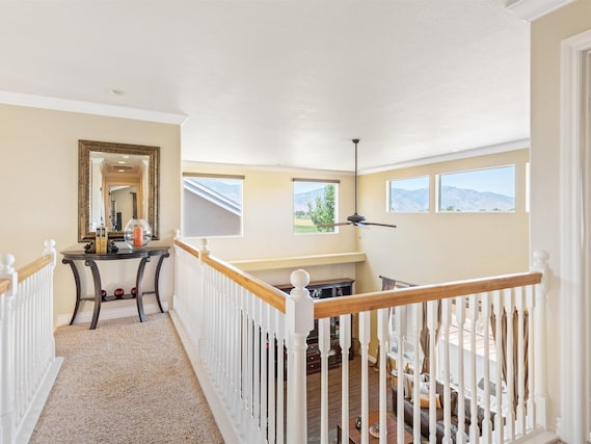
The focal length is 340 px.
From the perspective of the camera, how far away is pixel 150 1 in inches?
69.2

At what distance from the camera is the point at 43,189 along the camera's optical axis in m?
3.26

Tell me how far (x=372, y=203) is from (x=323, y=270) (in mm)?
2035

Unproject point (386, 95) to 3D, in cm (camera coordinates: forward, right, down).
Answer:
(307, 83, -115)

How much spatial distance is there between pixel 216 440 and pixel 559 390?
1808 mm

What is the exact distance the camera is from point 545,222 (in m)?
1.80

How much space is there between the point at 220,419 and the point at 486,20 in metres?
2.70

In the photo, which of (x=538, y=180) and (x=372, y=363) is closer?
(x=538, y=180)

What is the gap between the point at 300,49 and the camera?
7.36 feet

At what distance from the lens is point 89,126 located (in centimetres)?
343

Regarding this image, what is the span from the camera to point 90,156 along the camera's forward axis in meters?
3.44

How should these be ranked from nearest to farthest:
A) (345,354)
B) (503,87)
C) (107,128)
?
(345,354), (503,87), (107,128)

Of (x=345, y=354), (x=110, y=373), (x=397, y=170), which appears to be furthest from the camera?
(x=397, y=170)

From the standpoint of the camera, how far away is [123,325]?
3329mm

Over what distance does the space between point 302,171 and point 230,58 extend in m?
5.70

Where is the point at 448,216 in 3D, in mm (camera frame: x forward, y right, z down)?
(6324, 2870, -97)

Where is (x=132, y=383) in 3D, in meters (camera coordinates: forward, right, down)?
(2.29, -1.10, 1.09)

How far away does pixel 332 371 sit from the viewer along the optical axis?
6.91 m

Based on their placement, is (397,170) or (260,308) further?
(397,170)

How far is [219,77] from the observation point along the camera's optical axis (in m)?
2.71

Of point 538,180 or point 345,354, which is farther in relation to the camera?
point 538,180

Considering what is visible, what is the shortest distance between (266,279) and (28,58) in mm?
5947

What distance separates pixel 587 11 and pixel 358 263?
732cm
